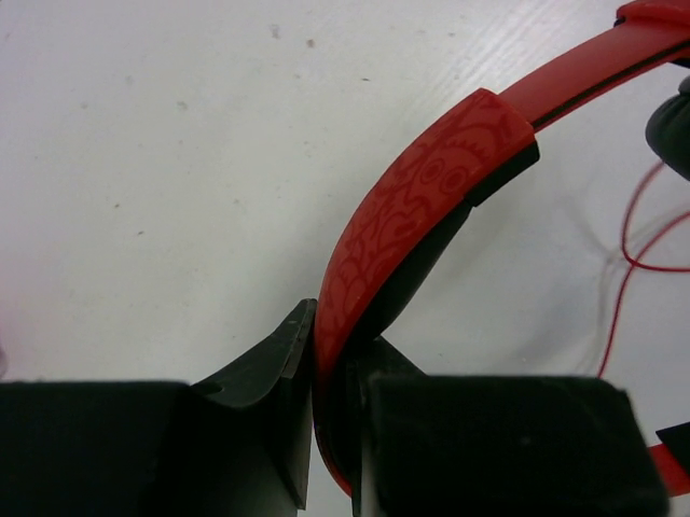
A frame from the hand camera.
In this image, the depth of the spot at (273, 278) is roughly 33.7 cm.
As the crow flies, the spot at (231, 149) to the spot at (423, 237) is 27.3 cm.
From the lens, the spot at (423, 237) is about 8.3 cm away.
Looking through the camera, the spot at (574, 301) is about 31.3 cm away.
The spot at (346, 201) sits 31.9 cm from the camera.
